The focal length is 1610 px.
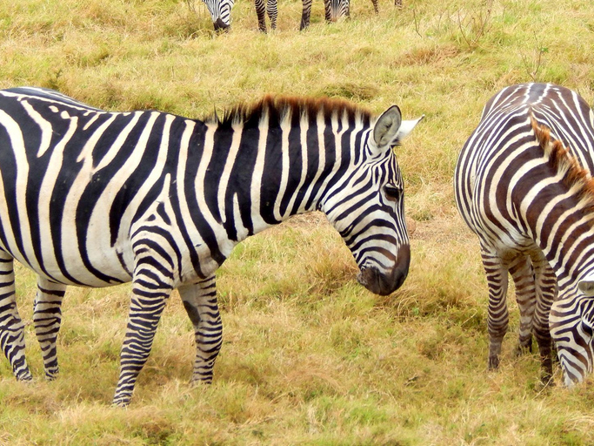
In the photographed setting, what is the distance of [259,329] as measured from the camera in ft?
39.1

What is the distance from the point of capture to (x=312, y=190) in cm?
891

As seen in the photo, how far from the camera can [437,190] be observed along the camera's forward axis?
52.2 feet

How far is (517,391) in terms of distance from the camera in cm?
1016

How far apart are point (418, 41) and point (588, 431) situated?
1327 cm

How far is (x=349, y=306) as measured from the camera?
12401 mm

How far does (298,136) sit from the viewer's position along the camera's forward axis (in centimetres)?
895

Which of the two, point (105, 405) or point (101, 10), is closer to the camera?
point (105, 405)

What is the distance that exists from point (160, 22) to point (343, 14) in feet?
11.3

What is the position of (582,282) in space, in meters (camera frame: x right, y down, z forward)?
(1.53, 0.32, 8.64)

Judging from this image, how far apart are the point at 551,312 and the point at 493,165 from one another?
1.44 meters

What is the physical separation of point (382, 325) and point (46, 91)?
3.20 meters

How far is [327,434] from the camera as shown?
8751mm

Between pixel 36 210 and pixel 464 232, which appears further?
pixel 464 232

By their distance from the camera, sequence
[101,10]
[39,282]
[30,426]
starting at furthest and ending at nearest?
[101,10] → [39,282] → [30,426]

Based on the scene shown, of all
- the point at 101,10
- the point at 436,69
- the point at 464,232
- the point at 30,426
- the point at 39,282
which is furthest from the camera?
the point at 101,10

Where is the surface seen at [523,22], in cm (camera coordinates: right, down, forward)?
(314, -278, 2230)

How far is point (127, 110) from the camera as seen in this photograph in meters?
18.3

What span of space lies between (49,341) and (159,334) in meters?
1.28

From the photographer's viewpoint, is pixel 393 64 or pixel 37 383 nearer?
pixel 37 383

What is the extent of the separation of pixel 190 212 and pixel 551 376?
2997mm

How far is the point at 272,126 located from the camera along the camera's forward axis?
29.9 feet

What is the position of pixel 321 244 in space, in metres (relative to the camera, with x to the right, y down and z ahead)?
(0.21, 0.18, 13.73)
